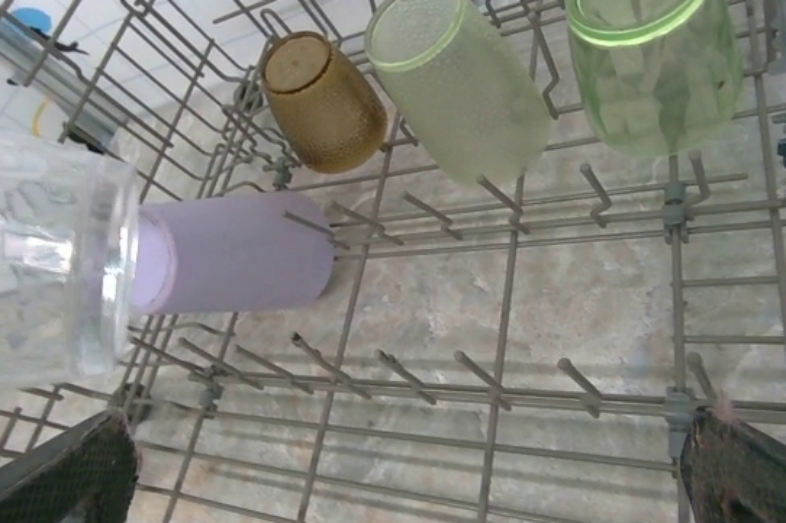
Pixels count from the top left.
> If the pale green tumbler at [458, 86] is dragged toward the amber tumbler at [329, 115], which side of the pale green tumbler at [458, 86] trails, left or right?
right
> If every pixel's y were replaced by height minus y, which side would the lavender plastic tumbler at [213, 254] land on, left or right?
left
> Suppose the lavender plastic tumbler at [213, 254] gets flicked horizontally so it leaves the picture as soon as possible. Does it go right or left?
left
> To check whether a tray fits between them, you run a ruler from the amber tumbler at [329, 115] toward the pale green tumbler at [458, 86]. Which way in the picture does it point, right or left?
right
